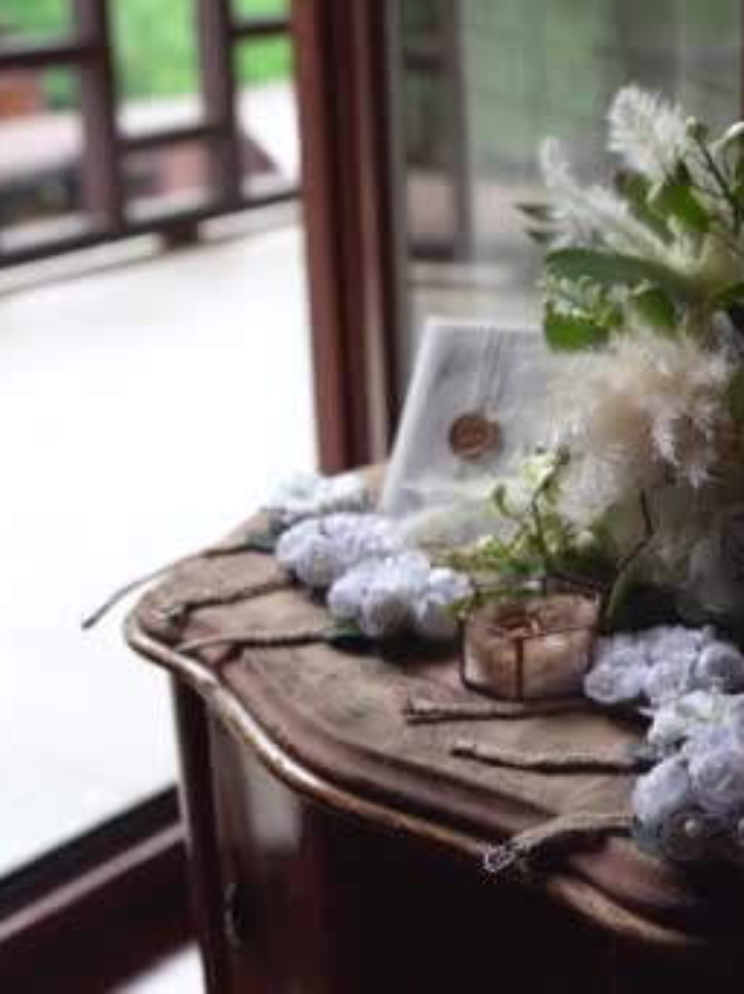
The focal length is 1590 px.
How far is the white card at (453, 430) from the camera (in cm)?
146.3
